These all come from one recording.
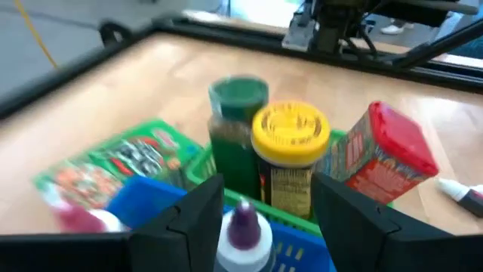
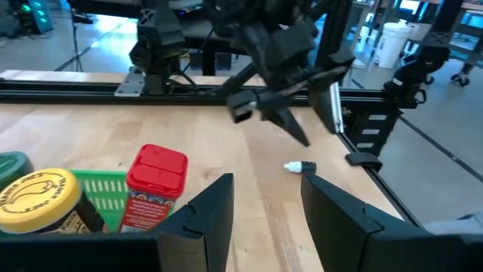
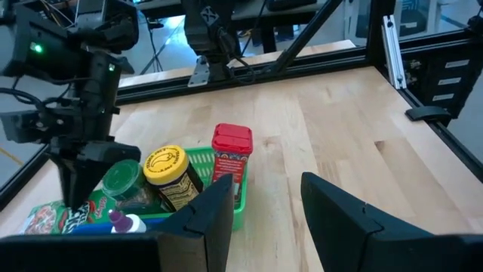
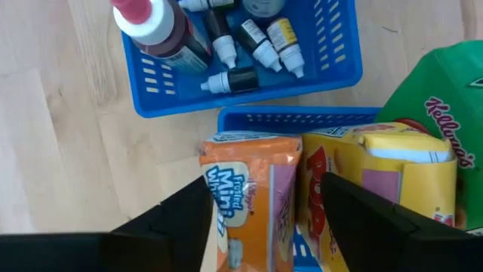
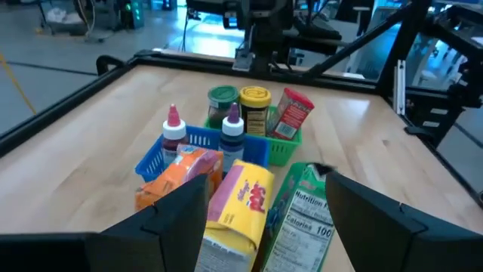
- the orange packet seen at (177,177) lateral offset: 2.2 inches to the left
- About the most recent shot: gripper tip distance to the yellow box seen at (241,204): 2.4 inches
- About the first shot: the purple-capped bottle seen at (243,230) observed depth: 4.0 inches
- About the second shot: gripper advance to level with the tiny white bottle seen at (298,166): 9.5 inches
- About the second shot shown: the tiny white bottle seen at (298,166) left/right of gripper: Right
